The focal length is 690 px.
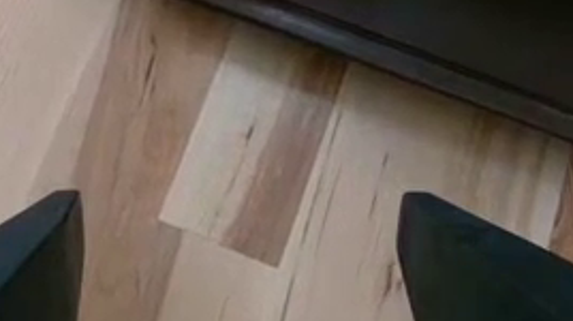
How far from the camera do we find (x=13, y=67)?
0.234m

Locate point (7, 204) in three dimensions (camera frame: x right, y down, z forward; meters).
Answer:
(-0.094, 0.015, 0.225)

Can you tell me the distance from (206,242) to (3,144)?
0.078m

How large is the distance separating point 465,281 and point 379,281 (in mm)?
159

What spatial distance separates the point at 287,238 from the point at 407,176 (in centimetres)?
4.9

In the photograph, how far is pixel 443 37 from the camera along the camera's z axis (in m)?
0.268

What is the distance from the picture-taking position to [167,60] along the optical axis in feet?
0.809

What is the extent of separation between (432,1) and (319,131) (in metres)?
0.069

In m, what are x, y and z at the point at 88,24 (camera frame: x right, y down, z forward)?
(-0.072, -0.049, 0.243)

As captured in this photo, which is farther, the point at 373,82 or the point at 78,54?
the point at 373,82

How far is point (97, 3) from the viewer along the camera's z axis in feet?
0.804

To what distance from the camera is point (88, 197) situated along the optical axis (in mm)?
232

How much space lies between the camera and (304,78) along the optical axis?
0.257 meters

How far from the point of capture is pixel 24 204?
0.744 feet

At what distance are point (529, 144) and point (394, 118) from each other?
0.167ft

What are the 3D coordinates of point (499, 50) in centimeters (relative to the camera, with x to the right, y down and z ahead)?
(7.9, -4.2, 27.1)

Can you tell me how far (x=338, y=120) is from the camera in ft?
0.839

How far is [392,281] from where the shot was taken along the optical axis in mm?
249
